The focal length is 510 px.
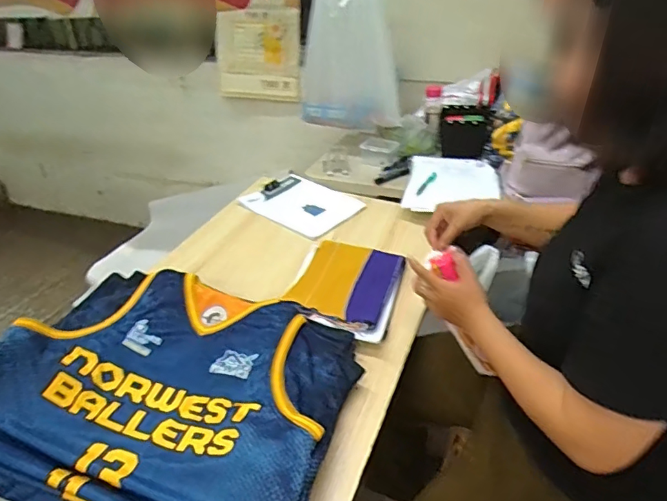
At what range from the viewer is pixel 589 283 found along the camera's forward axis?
2.008ft

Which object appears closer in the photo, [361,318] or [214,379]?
[214,379]

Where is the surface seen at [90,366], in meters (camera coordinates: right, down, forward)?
(-0.377, 0.180, 0.785)

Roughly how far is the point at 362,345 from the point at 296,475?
12.54 inches

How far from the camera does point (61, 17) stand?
2.080m

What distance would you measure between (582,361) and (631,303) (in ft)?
0.288

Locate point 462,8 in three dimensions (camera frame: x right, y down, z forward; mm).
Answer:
(405, -757, 1583)

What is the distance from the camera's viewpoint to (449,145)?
4.813 ft

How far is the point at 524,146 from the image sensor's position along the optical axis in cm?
124.4

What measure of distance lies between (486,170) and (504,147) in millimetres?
90

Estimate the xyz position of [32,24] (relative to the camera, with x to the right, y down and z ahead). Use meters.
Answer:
(-1.184, -0.890, 1.989)

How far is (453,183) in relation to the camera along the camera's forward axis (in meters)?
1.338

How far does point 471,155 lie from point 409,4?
1.818 feet

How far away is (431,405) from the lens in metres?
1.144

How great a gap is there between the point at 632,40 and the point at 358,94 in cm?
96.6

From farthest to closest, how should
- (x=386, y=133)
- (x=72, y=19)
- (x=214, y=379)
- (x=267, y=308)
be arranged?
1. (x=72, y=19)
2. (x=386, y=133)
3. (x=267, y=308)
4. (x=214, y=379)

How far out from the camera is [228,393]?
76.8 centimetres

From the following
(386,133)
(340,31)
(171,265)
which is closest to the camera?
(171,265)

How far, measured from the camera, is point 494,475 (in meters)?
0.765

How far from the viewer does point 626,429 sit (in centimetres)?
58.2

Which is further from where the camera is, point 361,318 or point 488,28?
point 488,28

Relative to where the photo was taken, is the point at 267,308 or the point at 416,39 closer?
the point at 267,308

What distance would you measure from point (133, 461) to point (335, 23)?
1147 mm
